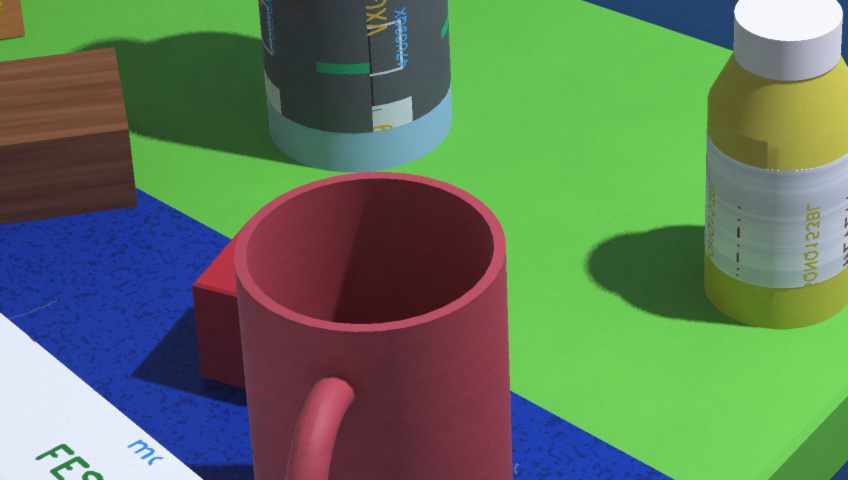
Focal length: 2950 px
Measure the bottle at (779, 168) to the spot at (169, 401), straight line. Give it in centimetres. Answer in JSON.
Answer:
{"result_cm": 18.5}
Find the depth of the bottle at (779, 168). Give it in centimetres. Answer in JSON.
Answer:
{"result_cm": 82.7}
How far is the spot at (607, 375) from me, looking through this camera? Give it in centimetres. Answer in JSON.
Answer:
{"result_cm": 84.5}
What is the depth value of the spot at (169, 401)? Give it in centimetres. Answer in JSON.
Answer:
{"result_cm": 84.3}
Tell me the distance from the viewpoint to the spot at (420, 355). Give it in centimetres. Answer in JSON.
Answer:
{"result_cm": 71.3}
In terms of distance from the camera, does the spot at (117, 450) exceed the spot at (238, 436)? Answer in JSON.
Answer:
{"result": false}
